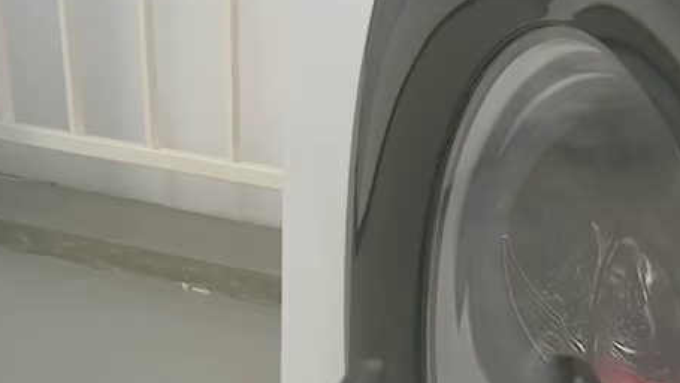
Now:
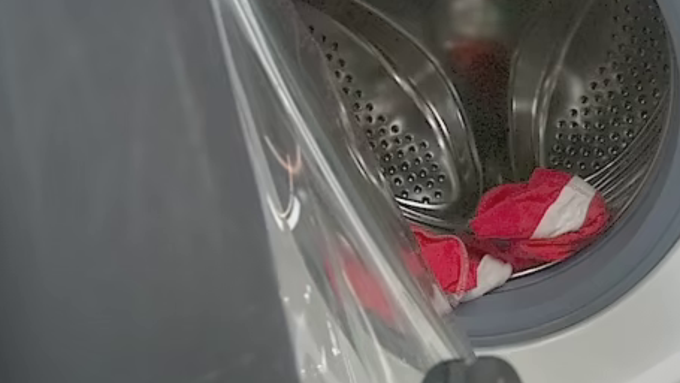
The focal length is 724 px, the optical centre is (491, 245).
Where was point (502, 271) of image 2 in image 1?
out of view
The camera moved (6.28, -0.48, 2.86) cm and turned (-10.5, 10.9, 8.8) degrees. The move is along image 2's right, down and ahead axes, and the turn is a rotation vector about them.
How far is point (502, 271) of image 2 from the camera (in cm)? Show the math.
Match in image 1: out of view, so can't triangulate
Depth ≈ 56.7 cm
